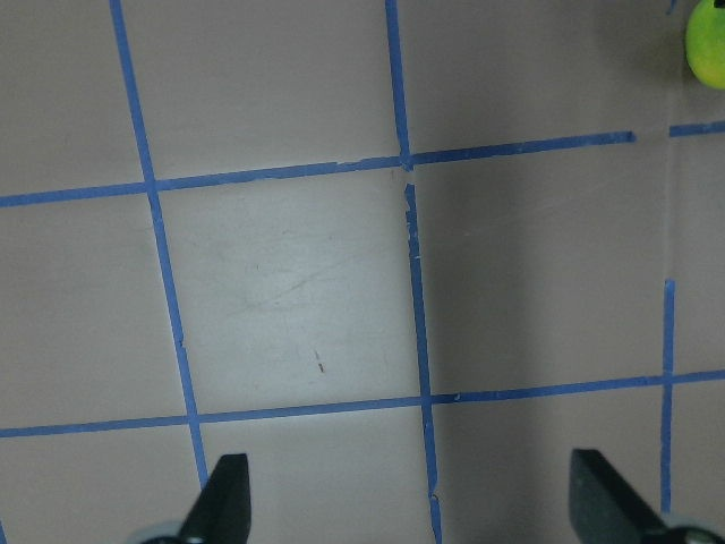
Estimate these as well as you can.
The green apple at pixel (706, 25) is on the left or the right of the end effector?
right
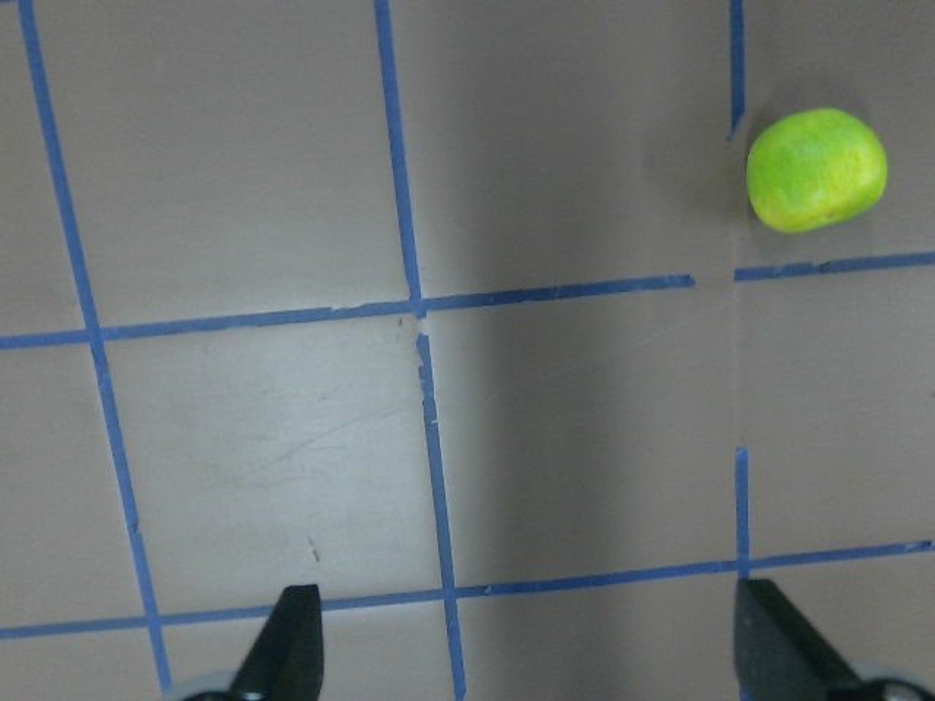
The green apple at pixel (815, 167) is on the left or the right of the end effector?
right
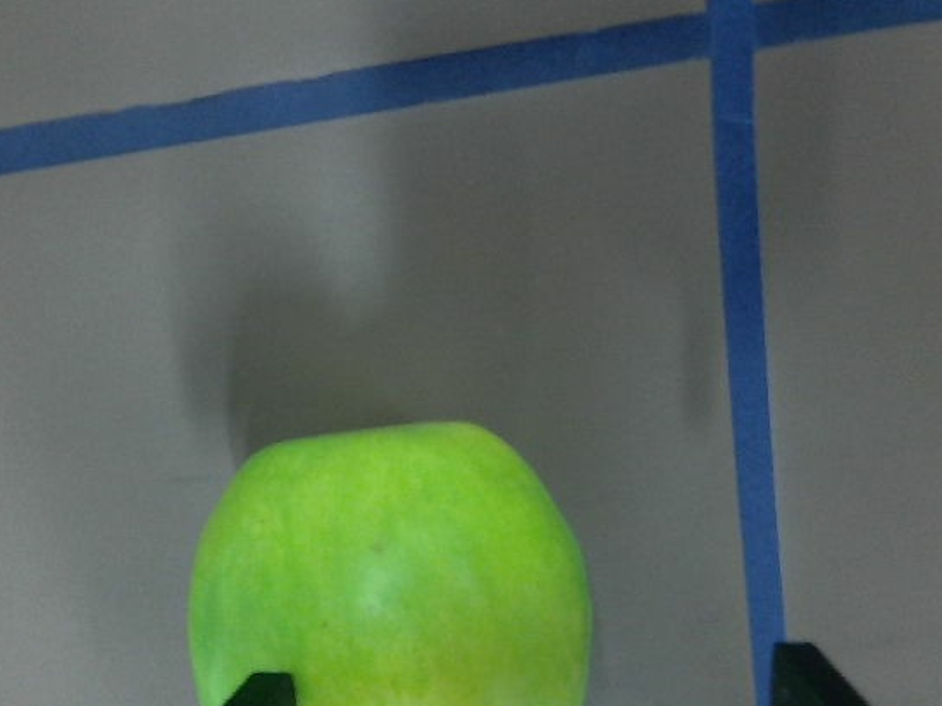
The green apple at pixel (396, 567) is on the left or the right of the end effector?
left
